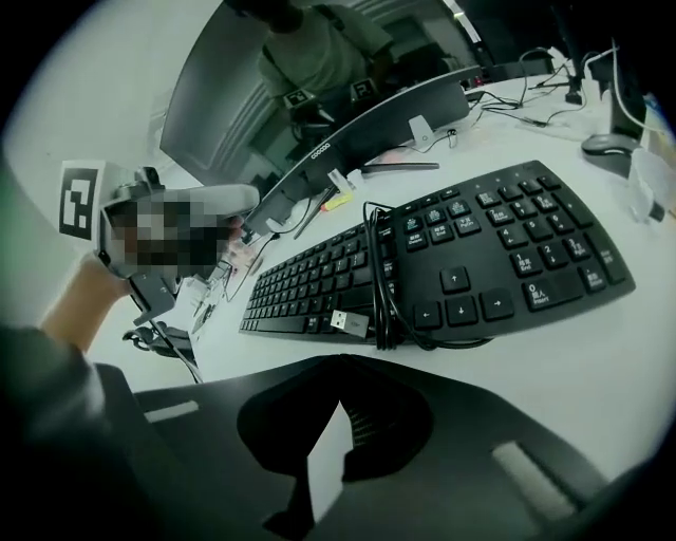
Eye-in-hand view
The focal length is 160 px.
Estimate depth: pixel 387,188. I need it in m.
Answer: Its depth is about 0.243 m.
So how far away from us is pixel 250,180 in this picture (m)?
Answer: I'd say 0.324 m.
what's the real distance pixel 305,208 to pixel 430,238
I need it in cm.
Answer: 37.1 cm or so.
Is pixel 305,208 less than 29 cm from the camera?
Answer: no
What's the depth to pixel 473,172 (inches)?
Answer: 5.5 in or so.
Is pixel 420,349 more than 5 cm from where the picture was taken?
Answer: yes
